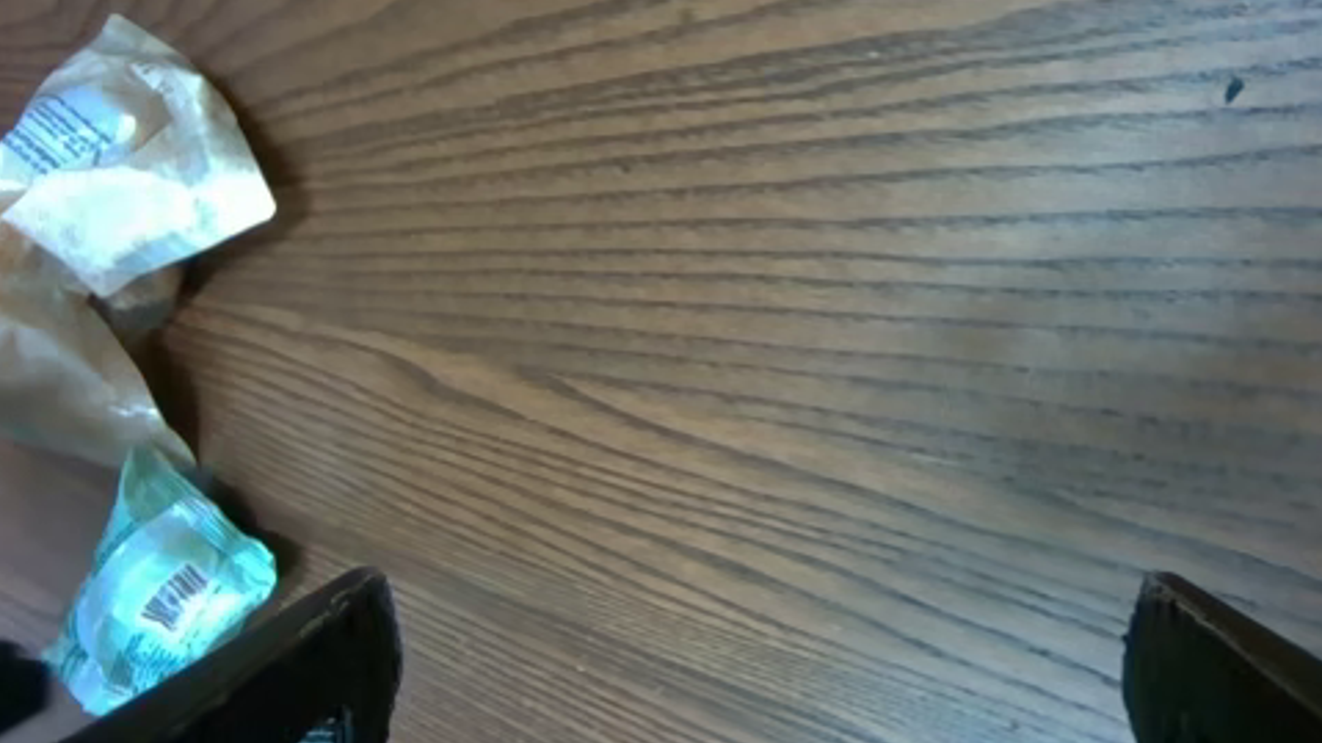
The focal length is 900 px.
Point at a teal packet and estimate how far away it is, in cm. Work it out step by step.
Location: (178, 584)
Edges: (62, 678), (214, 507)
Size in pixels = sqrt((214 - 62)^2 + (678 - 507)^2) = 229 px
Real size: about 8.3 cm
Distance from the camera = focal length * real size / size in pixels = 900 * 8.3 / 229 = 32.6 cm
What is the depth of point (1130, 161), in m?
0.18
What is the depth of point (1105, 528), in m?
0.19
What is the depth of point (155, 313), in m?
0.34
